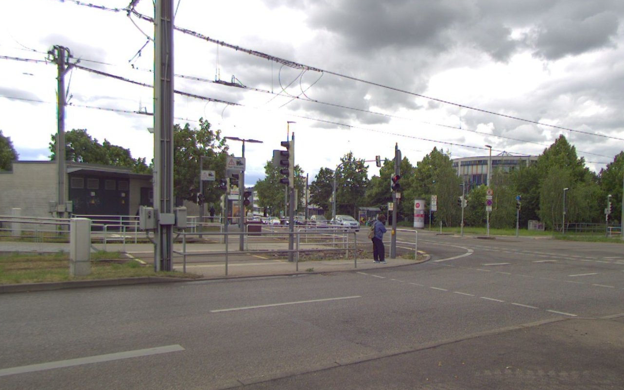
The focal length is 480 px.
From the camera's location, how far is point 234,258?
47.5ft

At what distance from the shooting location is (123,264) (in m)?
12.4

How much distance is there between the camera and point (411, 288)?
9.45 metres

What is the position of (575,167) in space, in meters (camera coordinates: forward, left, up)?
(64.00, -35.17, 3.54)

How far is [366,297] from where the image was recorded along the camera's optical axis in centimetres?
837

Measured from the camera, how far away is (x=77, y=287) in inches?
354

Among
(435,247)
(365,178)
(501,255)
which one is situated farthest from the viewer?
(365,178)

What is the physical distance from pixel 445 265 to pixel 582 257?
746 centimetres

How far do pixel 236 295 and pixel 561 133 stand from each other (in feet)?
229

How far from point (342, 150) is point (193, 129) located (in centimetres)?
4735

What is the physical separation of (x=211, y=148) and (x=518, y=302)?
26.4m

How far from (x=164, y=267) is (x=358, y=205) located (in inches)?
2519

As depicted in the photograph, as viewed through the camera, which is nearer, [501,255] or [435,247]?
[501,255]

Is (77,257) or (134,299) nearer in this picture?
(134,299)

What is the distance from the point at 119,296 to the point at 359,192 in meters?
71.2

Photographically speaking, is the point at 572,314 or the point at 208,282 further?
the point at 208,282

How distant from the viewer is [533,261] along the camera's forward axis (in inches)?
630

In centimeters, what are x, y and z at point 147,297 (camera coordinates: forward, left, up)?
(803, 277, -166)

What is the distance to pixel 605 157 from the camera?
6904 centimetres

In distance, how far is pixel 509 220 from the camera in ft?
183

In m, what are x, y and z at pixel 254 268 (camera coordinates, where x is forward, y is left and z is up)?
(12.03, 1.45, -1.79)

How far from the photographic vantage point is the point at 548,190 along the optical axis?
54.3 metres

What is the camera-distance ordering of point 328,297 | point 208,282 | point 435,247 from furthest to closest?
point 435,247 > point 208,282 > point 328,297
